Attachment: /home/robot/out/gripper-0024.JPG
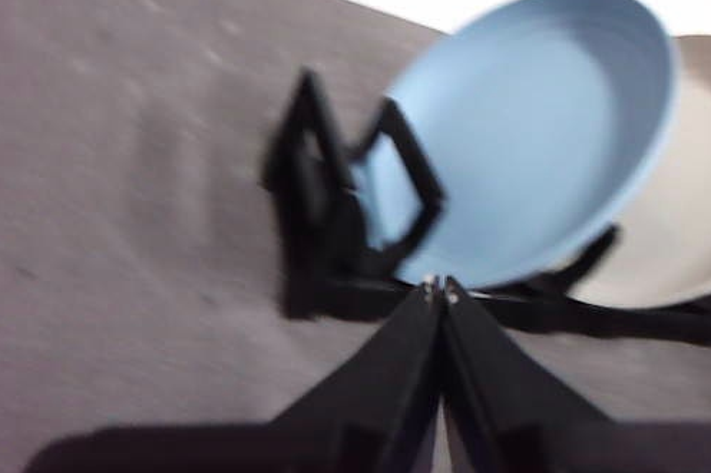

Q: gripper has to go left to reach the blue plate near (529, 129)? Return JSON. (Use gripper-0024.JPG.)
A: {"answer": false}
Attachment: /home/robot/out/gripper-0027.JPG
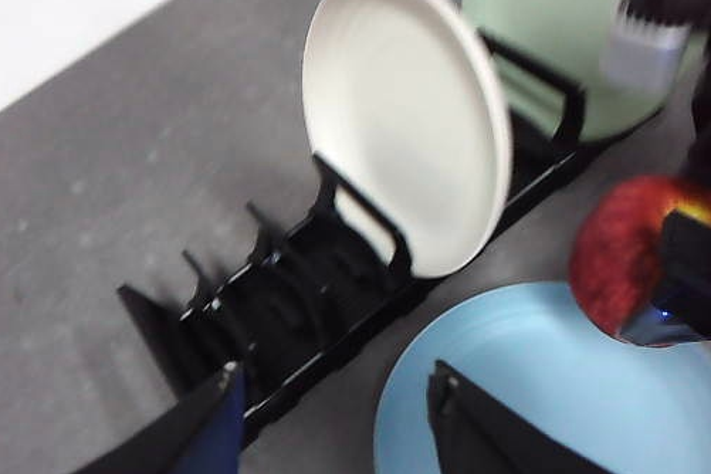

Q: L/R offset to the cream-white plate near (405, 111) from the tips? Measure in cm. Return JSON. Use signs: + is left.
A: {"left_cm": -4.6}
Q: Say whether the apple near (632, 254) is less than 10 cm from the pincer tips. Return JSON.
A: {"answer": false}
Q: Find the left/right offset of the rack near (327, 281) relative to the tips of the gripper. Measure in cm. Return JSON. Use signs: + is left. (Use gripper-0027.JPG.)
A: {"left_cm": 0.8}
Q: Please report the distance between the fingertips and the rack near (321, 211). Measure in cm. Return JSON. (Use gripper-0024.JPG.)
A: {"answer_cm": 17.8}
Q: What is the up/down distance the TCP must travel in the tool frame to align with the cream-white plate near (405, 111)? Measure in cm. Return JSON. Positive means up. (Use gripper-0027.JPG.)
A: {"up_cm": 0.9}
